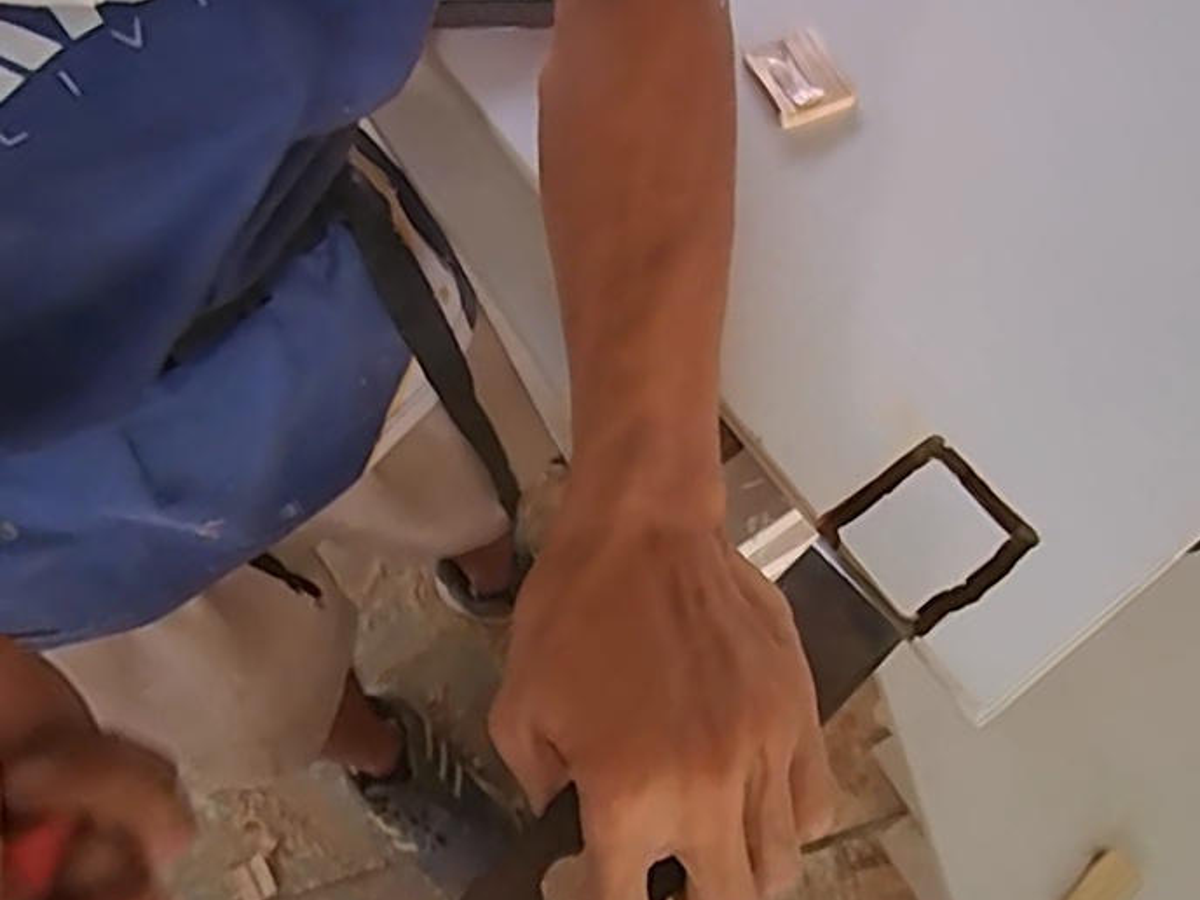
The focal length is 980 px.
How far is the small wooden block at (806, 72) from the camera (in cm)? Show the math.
Opposite edges: (780, 37), (828, 119)
Actual span ≈ 4.4 cm
Span in pixels = √((828 − 780)² + (119 − 37)²) = 95 px
Distance = focal length × actual span ÷ span in pixels = 980 × 4.4 ÷ 95 = 45.4 cm
